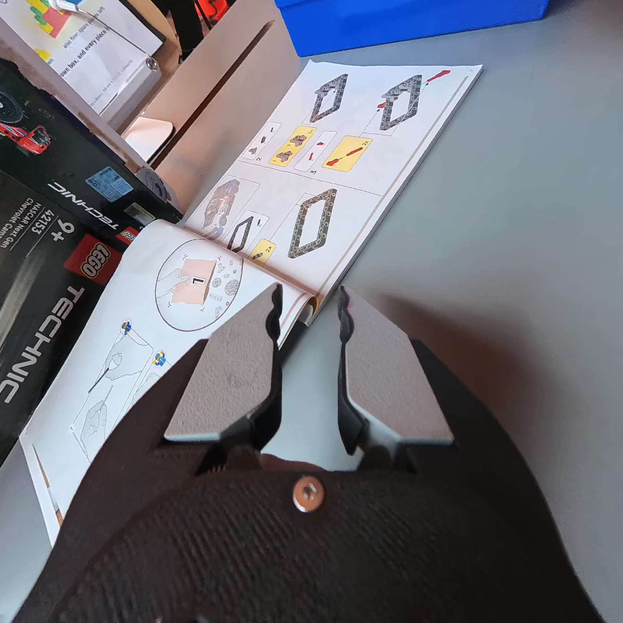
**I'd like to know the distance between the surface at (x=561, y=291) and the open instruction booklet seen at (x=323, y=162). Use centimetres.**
Roughly 20.9 centimetres

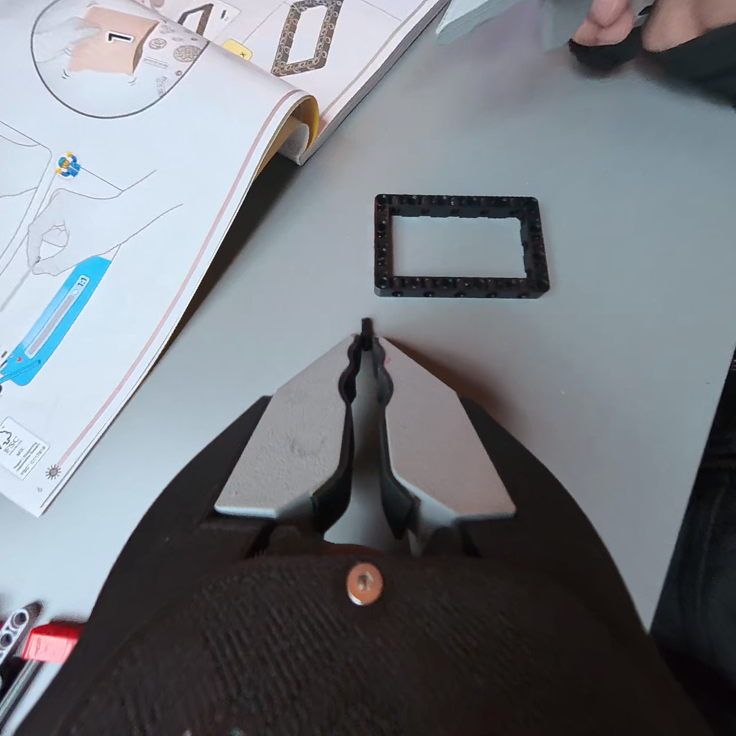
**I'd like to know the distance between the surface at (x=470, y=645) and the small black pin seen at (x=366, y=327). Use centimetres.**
Roughly 12.6 centimetres

